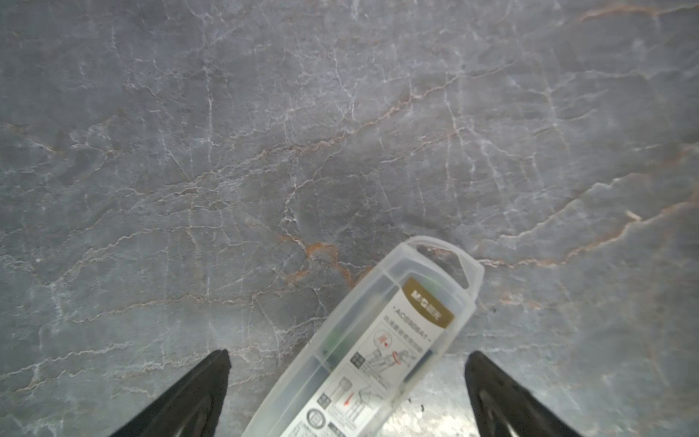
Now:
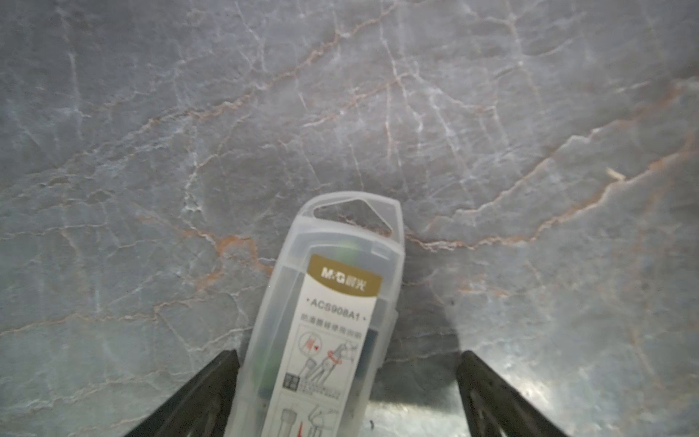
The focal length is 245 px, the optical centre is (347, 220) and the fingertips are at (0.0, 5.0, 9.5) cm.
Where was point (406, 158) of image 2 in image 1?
[460, 192]
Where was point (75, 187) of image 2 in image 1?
[201, 197]
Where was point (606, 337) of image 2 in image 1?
[626, 350]
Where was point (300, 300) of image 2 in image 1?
[388, 305]
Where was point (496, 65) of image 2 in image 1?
[535, 125]
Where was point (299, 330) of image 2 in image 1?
[378, 325]
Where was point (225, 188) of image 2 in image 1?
[316, 206]
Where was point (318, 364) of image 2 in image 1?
[382, 356]
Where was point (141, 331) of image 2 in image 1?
[240, 313]
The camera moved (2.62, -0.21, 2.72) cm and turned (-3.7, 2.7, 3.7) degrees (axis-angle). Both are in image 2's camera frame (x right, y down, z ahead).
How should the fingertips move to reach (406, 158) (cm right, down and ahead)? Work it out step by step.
Same point in image 1: (460, 192)
Lens distortion: small
Corrected for the turn = (460, 192) rotated by (3.7, -2.7, -3.7) degrees = (445, 170)
Disparity in x = 445 - 406 = 39 px
Pixels from centre = 445 - 347 = 98 px
Depth = (focal length × move right - pixels from centre × move ahead) / disparity = (245 × 2.62 - 98 × 2.72) / 39 = (641.9 - 266.56) / 39 = 375.34 / 39 = 9.6 cm
Right of the camera = (x - centre x) × depth / focal length = (406 - 347) × 9.6 / 245 = 2.3 cm
Down from the camera = (y - centre y) × depth / focal length = (158 - 220) × 9.6 / 245 = -2.4 cm
Offset = (right, down, depth) - fingertips = (2.3, -2.4, 9.6) - (0.0, 5.0, 9.5) = (2.3, -7.4, 0.1) cm
Is that point where the fingertips would close? no
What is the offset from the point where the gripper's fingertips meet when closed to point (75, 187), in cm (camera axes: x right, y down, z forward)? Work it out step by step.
Same point in image 1: (201, 197)
Lens distortion: small
Corrected for the turn = (201, 197) rotated by (3.7, -2.7, -3.7) degrees = (182, 190)
Disparity in x = 182 - 75 = 107 px
Pixels from centre = 182 - 347 = -165 px
Depth = (focal length × move right - pixels from centre × move ahead) / disparity = (245 × 2.62 - (-165) × 2.72) / 107 = (641.9 - (-448.8)) / 107 = 1090.7 / 107 = 10.2 cm
Right of the camera = (x - centre x) × depth / focal length = (75 - 347) × 10.2 / 245 = -11.3 cm
Down from the camera = (y - centre y) × depth / focal length = (187 - 220) × 10.2 / 245 = -1.4 cm
Offset = (right, down, depth) - fingertips = (-11.3, -1.4, 10.2) - (0.0, 5.0, 9.5) = (-11.3, -6.4, 0.7) cm
Is that point where the fingertips would close? no
